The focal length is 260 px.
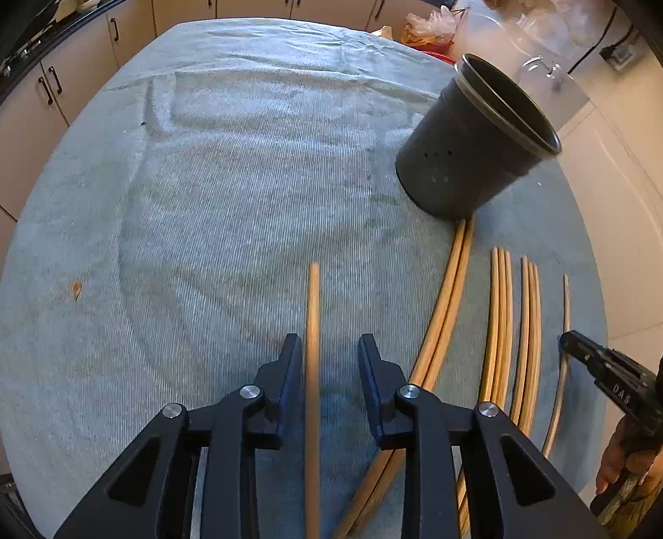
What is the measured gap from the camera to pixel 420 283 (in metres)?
0.155

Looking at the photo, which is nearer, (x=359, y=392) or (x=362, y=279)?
(x=359, y=392)

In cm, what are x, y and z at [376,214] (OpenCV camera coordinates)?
(2.9, -3.6, 16.4)

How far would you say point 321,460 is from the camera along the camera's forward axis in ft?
0.354

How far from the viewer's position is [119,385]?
93mm

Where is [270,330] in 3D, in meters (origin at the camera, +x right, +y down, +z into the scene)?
(-0.031, 0.030, 0.126)

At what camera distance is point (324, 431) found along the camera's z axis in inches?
4.50

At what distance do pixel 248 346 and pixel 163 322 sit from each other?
0.048 m

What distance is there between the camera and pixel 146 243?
0.122 m

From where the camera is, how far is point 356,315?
13.9 cm

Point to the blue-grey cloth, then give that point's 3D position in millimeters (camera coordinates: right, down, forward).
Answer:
(246, 182), at (-52, -54, 150)

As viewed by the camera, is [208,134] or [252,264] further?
[208,134]

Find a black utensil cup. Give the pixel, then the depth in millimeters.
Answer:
(473,147), 117 millimeters

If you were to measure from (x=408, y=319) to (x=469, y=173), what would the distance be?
0.308 ft

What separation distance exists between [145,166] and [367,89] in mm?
214

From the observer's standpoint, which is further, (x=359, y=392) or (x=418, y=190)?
(x=418, y=190)

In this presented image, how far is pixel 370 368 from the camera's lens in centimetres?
9.5

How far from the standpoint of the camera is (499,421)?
5.7cm

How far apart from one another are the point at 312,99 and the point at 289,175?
0.094m
